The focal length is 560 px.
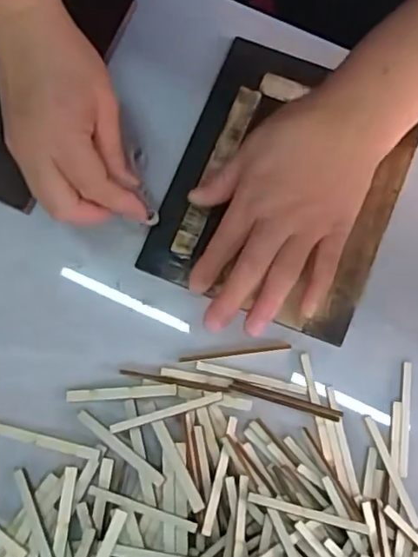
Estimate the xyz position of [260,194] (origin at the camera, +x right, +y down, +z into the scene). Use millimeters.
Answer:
(34, -54, 367)

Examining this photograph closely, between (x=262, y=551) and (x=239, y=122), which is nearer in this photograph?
(x=262, y=551)

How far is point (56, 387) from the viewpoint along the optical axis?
40.0 cm

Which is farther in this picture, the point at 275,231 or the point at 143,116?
the point at 143,116

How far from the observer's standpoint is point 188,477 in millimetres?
363

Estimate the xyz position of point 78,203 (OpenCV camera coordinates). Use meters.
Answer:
(-0.085, -0.048, 0.379)

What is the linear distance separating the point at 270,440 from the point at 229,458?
0.031 m

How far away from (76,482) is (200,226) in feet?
0.656

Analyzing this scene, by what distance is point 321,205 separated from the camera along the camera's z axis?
0.362 meters

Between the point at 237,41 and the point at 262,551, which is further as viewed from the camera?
the point at 237,41

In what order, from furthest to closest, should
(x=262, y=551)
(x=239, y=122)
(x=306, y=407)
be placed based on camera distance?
(x=239, y=122) → (x=306, y=407) → (x=262, y=551)

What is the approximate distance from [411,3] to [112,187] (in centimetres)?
21.0

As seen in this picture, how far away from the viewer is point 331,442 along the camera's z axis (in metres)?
0.373

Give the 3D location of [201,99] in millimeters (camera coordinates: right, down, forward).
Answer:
(-5, -136, 445)

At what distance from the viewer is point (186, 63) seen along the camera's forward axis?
0.454m

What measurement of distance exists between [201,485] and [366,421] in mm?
121

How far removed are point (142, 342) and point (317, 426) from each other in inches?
5.43

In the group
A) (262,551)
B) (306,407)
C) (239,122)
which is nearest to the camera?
(262,551)

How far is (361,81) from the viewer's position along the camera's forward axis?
13.37 inches

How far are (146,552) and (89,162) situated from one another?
25.3cm

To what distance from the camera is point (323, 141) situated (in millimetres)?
351

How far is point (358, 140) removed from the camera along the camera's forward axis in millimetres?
349

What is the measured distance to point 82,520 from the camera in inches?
14.58
